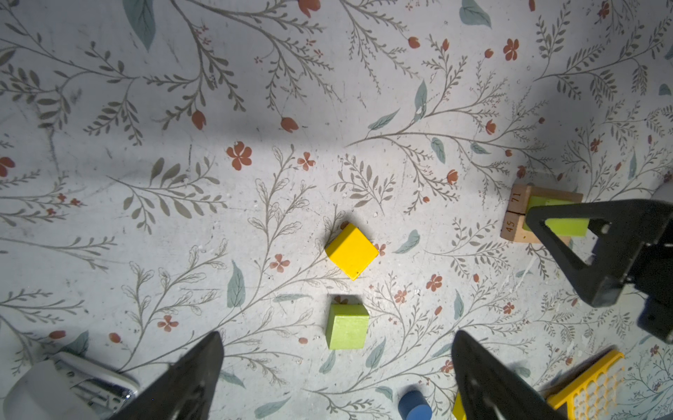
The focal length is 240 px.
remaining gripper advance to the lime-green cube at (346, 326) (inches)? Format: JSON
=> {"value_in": 2.8}
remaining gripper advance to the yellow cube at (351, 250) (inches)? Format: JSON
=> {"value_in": 3.4}
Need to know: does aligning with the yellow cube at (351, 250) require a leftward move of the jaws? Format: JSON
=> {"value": false}
